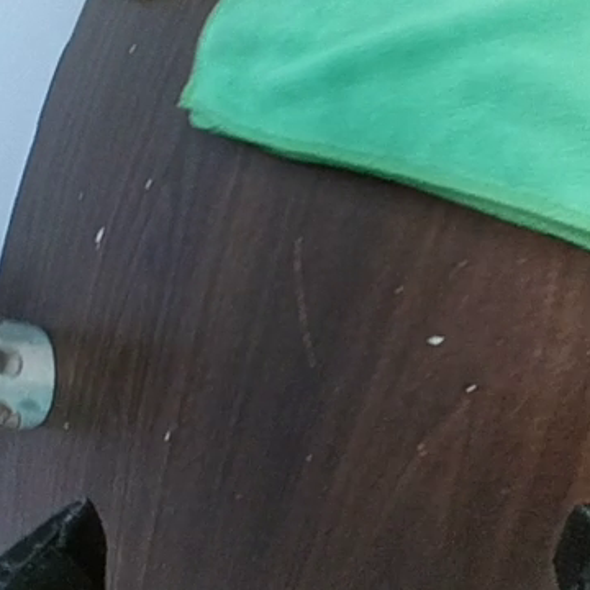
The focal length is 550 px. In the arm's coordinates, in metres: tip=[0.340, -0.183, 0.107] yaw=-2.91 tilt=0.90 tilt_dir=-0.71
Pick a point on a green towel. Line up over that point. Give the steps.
Green towel: pixel (561, 46)
Where the gripper would land: (501, 479)
Gap right in the picture ≈ 0.038 m
Gap up in the picture ≈ 0.140 m
Picture right, in the arm's axes = (cos(yaw), sin(yaw)) = (cos(-2.91), sin(-2.91)) = (-0.973, -0.230)
Picture up, in the arm's axes = (-sin(yaw), cos(yaw)) = (0.230, -0.973)
Move = gap right · picture right + gap up · picture up = 0.038 · (-0.973, -0.230) + 0.140 · (0.230, -0.973) = (-0.005, -0.145) m
Target = tip + move = (0.340, -0.183) + (-0.005, -0.145) = (0.335, -0.328) m
Distance to move = √((-0.005)² + (-0.145)²) = 0.145 m
Lined up already (within 0.02 m)? 0.145 ≥ 0.02, so no
